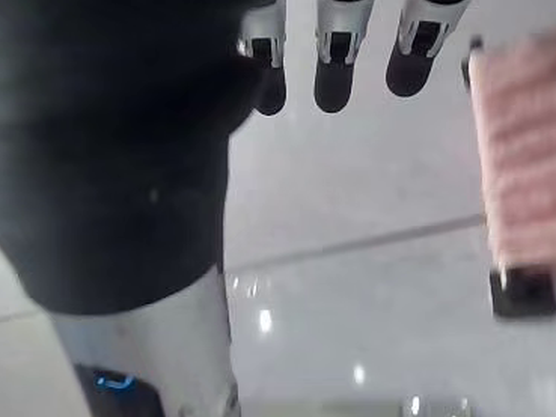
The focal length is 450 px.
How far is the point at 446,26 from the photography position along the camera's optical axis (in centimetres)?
14.0

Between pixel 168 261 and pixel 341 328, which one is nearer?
pixel 168 261

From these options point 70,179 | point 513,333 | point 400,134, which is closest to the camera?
point 70,179

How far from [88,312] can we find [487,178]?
53.4 cm

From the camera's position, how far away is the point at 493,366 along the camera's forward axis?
44.7cm

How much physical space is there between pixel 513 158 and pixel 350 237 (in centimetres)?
21.0

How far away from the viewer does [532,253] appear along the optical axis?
17.76 inches

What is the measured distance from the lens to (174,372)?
83 millimetres

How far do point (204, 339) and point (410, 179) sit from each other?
21.70 inches

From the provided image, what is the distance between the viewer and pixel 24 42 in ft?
0.150

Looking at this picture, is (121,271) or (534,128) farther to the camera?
(534,128)

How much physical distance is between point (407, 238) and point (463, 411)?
0.201 metres

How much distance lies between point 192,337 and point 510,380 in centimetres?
44.5

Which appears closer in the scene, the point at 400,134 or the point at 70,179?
the point at 70,179

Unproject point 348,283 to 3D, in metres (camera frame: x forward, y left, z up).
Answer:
(0.579, -0.089, -0.095)

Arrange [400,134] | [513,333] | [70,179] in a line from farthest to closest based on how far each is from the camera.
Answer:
1. [400,134]
2. [513,333]
3. [70,179]

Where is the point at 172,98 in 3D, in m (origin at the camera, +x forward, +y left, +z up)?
(0.056, 0.013, 0.014)

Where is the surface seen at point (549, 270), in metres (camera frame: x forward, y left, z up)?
(0.467, -0.272, -0.062)

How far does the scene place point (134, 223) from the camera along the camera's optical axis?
62 mm

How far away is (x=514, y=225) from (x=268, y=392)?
13.71 inches

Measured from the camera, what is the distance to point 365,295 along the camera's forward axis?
0.556m

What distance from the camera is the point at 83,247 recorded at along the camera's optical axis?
0.063 metres

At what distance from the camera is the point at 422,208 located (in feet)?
1.861
